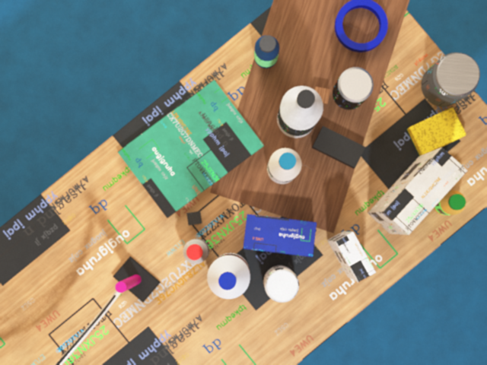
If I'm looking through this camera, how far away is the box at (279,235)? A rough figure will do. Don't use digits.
one hundred seventy-nine centimetres
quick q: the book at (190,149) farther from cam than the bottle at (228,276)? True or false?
true
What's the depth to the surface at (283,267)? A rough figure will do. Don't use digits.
one hundred seventy-nine centimetres
